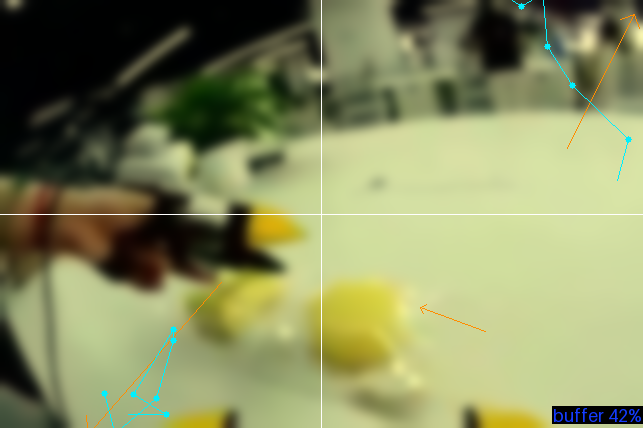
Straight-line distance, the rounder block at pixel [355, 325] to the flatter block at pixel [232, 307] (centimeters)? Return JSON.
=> {"answer_cm": 15.4}
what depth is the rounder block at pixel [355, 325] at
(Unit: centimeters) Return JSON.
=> {"answer_cm": 26.5}
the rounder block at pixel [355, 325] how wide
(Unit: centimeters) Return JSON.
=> {"answer_cm": 7.8}
